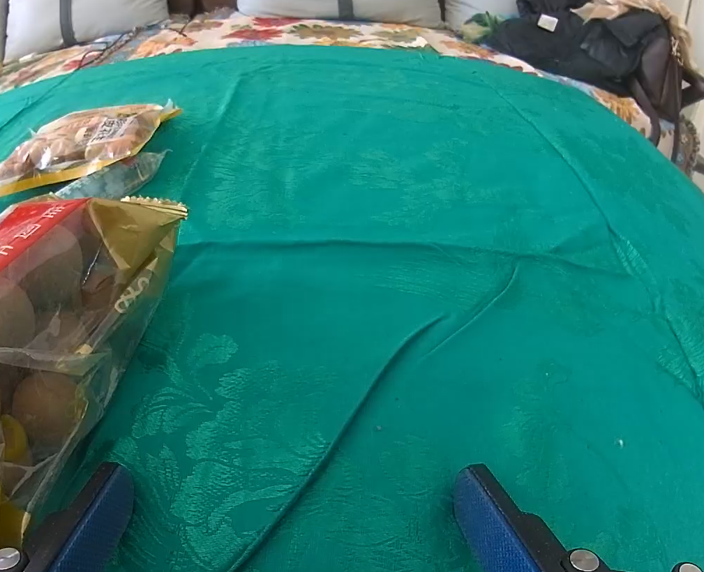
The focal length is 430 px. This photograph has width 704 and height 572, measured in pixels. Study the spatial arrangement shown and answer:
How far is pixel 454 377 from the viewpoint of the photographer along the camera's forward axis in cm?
13.7

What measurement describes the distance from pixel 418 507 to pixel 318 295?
0.270 ft

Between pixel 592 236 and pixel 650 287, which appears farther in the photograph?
pixel 592 236

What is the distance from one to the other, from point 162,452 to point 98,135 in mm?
173

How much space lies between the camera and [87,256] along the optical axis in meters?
0.110

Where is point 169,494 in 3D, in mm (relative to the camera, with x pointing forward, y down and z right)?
(99, 56, -49)

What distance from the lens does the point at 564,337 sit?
0.156 meters

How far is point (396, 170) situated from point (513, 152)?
100 mm

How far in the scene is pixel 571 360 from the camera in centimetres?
14.8

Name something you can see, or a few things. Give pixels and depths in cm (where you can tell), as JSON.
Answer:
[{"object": "ball bag", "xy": [14, 351], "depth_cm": 7.8}, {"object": "nut pack", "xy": [70, 152], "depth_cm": 18.4}, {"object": "dark bag", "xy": [593, 37]}]

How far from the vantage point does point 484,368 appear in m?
0.141

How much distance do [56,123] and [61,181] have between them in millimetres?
70

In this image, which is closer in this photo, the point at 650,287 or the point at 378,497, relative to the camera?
the point at 378,497

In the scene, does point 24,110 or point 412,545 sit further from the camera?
point 24,110

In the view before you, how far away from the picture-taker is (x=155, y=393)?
0.395ft

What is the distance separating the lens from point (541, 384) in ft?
0.454

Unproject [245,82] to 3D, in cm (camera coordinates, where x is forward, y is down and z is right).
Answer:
(33.0, -17.6, -8.3)

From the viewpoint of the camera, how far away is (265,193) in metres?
0.203
